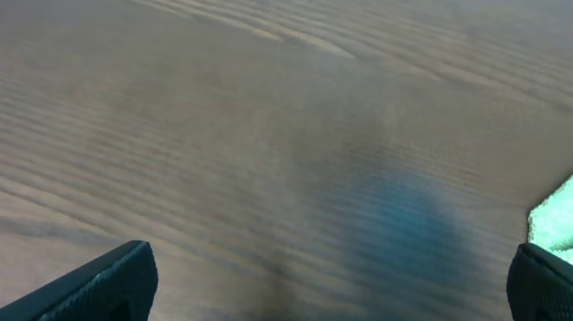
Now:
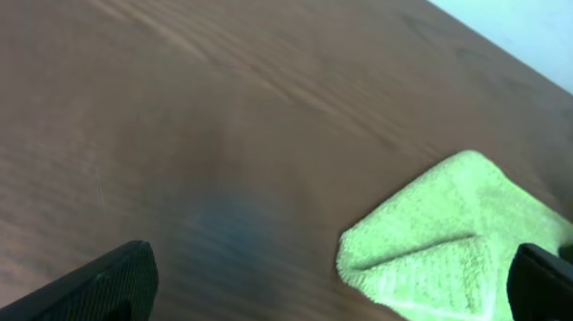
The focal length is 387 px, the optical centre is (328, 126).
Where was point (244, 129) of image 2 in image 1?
[403, 117]
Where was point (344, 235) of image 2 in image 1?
[533, 213]
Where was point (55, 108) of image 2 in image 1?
[241, 125]
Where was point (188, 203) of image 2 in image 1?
[364, 194]
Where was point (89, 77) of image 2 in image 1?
[261, 95]
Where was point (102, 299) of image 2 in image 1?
on the gripper
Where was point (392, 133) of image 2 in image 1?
[568, 95]
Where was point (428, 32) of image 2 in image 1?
out of view
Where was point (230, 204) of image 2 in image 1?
[404, 191]
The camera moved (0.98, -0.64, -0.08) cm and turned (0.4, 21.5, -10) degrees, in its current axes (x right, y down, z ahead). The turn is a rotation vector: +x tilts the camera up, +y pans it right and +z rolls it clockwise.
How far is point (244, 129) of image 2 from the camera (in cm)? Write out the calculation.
In image 1: (403, 117)
Lens distortion: small
With the camera's turn undone = (403, 117) rotated by (-0.4, -21.5, 10) degrees = (257, 120)
Parallax in x = 257 − 244 = 13 px
Pixels from centre = 257 − 328 = -71 px
Depth = (focal length × move right − pixels from centre × move ahead) ÷ parallax = (387 × 0.98 − (-71) × (-0.08)) ÷ 13 = (379.26 − 5.68) ÷ 13 = 373.58 ÷ 13 = 28.7 cm
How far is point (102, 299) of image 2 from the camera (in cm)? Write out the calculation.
In image 1: it moves with the camera, so can't triangulate
Depth by eye ≈ 7.5 cm
